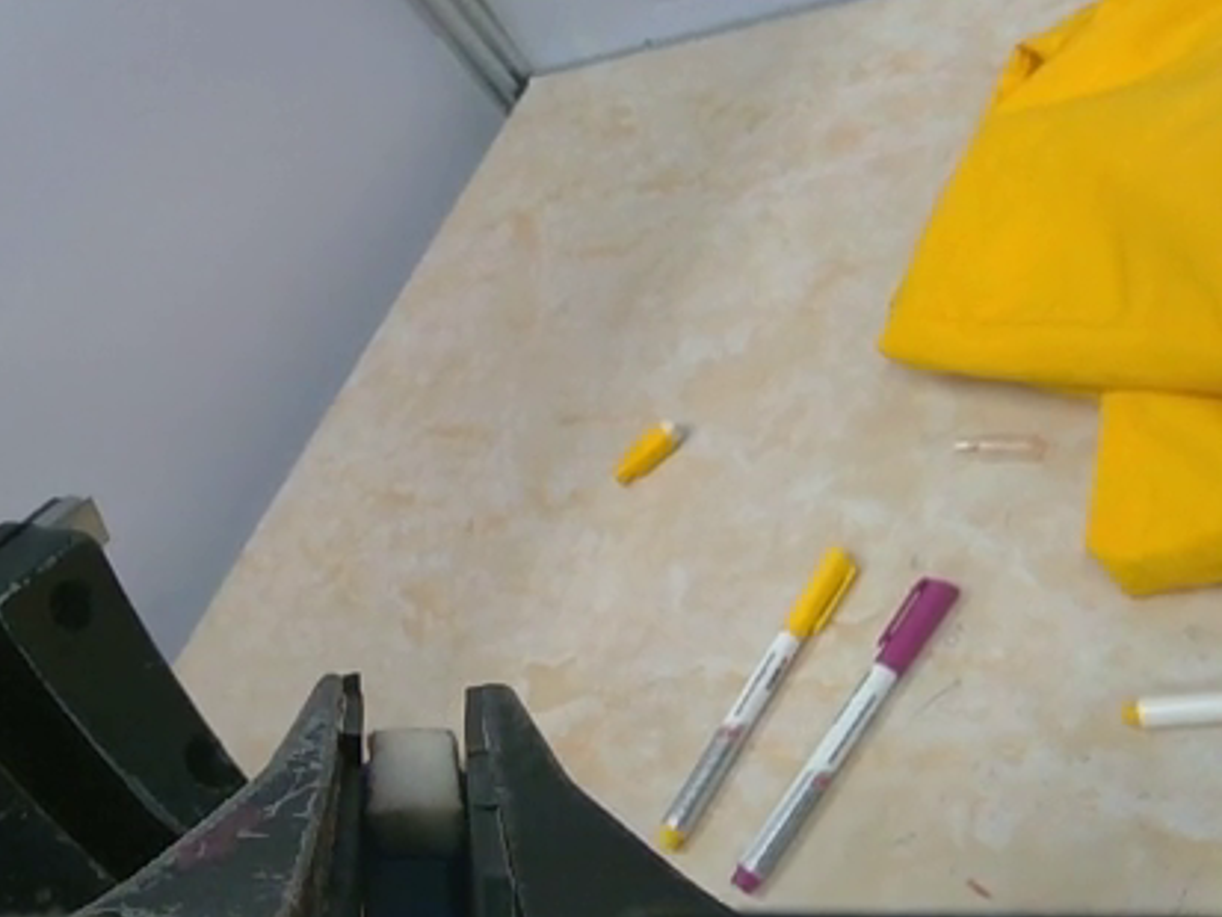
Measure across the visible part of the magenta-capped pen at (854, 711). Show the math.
Real size ≈ 13.8 cm
Opposite edges: (737, 886), (942, 582)
Size in the image = √((942 - 737)² + (886 - 582)²) = 367 px
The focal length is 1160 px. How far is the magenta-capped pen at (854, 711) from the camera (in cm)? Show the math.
Depth = focal length × real size / size in the image = 1160 × 13.8 / 367 = 43.6 cm
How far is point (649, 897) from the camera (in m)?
0.083
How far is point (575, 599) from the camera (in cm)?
57.3
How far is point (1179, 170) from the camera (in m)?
0.412
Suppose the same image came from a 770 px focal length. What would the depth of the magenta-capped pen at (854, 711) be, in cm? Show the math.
Depth = focal length × real size / size in the image = 770 × 13.8 / 367 = 29.0 cm
